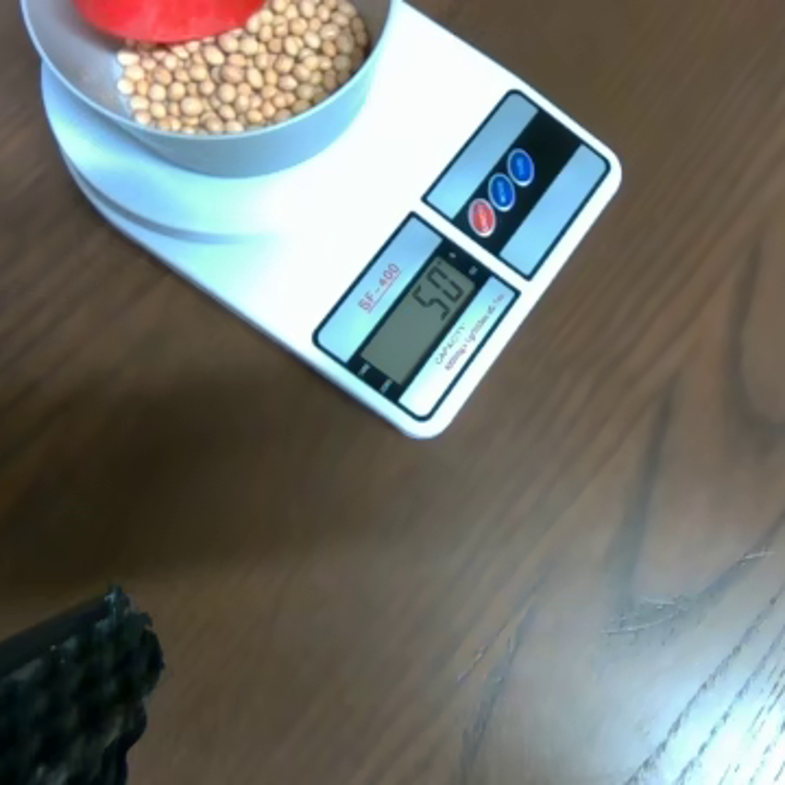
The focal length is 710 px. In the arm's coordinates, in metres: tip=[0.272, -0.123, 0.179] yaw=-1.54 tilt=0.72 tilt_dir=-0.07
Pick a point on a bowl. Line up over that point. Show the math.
Bowl: at (249, 153)
Spot straight below the gripper: (450, 603)
Error right in the picture: about -0.072 m
Error up in the picture: about 0.144 m
Picture right, in the arm's axes = (cos(yaw), sin(yaw)) = (cos(-1.54), sin(-1.54)) = (0.031, -1.000)
Picture up, in the arm's axes = (-sin(yaw), cos(yaw)) = (1.000, 0.031)
Move = error right * picture right + error up * picture up = -0.072 * (0.031, -1.000) + 0.144 * (1.000, 0.031) = (0.142, 0.076) m
Goal = tip + move = (0.272, -0.123) + (0.142, 0.076) = (0.414, -0.047) m
Length of the move = sqrt(0.142^2 + 0.076^2) = 0.161 m
Lined up already (within 0.02 m)? 0.161 >= 0.02, so no
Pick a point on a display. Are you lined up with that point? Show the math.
Display: at (437, 297)
Spot straight below the gripper: (450, 603)
Error right in the picture: about -0.008 m
Error up in the picture: about 0.117 m
Picture right, in the arm's axes = (cos(yaw), sin(yaw)) = (cos(-1.54), sin(-1.54)) = (0.031, -1.000)
Picture up, in the arm's axes = (-sin(yaw), cos(yaw)) = (1.000, 0.031)
Move = error right * picture right + error up * picture up = -0.008 * (0.031, -1.000) + 0.117 * (1.000, 0.031) = (0.117, 0.012) m
Goal = tip + move = (0.272, -0.123) + (0.117, 0.012) = (0.389, -0.111) m
Length of the move = sqrt(0.117^2 + 0.012^2) = 0.118 m
Lined up (within 0.02 m)? 0.118 >= 0.02, so no
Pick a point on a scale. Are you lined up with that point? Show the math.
Scale: at (384, 251)
Spot straight below the gripper: (450, 603)
Error right in the picture: about -0.030 m
Error up in the picture: about 0.134 m
Picture right, in the arm's axes = (cos(yaw), sin(yaw)) = (cos(-1.54), sin(-1.54)) = (0.031, -1.000)
Picture up, in the arm's axes = (-sin(yaw), cos(yaw)) = (1.000, 0.031)
Move = error right * picture right + error up * picture up = -0.030 * (0.031, -1.000) + 0.134 * (1.000, 0.031) = (0.133, 0.034) m
Goal = tip + move = (0.272, -0.123) + (0.133, 0.034) = (0.405, -0.089) m
Length of the move = sqrt(0.133^2 + 0.034^2) = 0.137 m
Lined up (within 0.02 m)? 0.137 >= 0.02, so no
